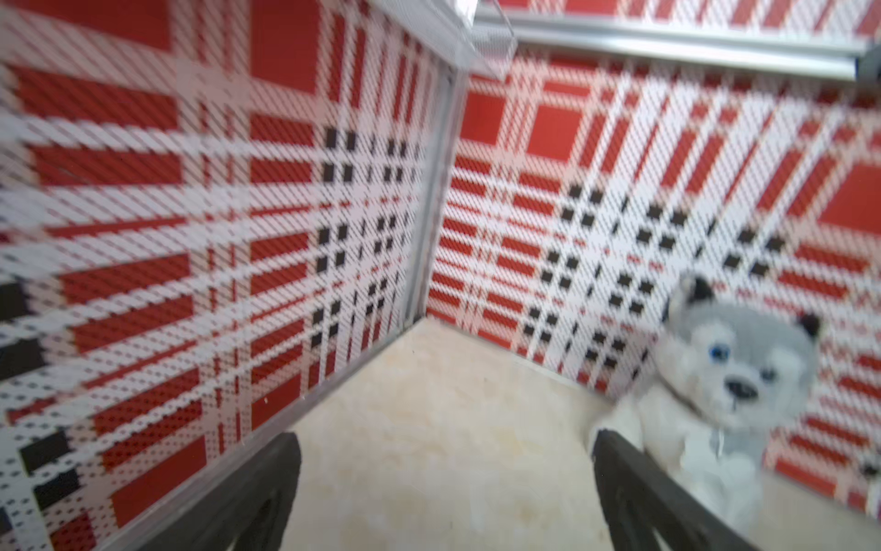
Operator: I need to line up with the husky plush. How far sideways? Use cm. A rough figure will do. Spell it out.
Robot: Twenty-four centimetres right.
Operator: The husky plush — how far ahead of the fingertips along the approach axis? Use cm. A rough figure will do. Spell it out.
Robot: Thirteen centimetres.
